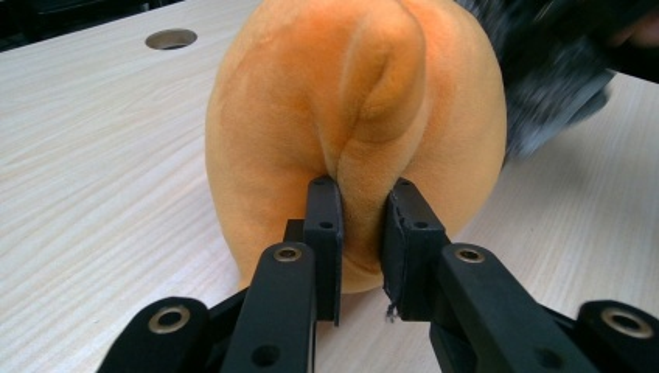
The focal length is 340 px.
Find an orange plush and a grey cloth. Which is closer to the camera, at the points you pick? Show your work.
Orange plush: pixel (358, 97), depth ~ 9.4 cm
Grey cloth: pixel (557, 95), depth ~ 16.2 cm
Comparison: 9.4 < 16.2
Closer to the camera: orange plush
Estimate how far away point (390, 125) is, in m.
0.096
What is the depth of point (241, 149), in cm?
9.9
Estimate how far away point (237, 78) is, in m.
0.094
